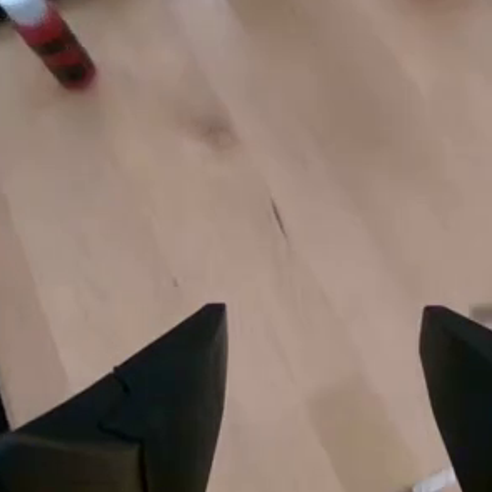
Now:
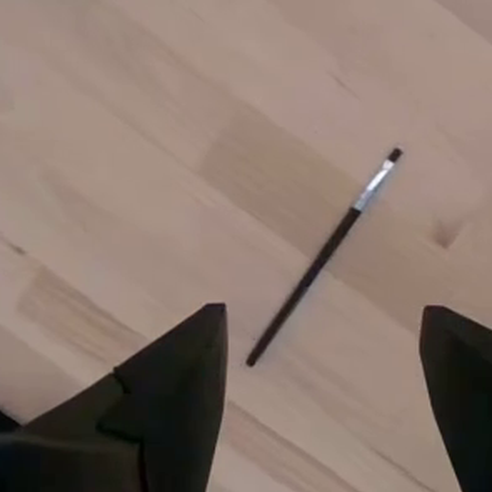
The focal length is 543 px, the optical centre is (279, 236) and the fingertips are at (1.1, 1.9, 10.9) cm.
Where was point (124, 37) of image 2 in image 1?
[303, 290]
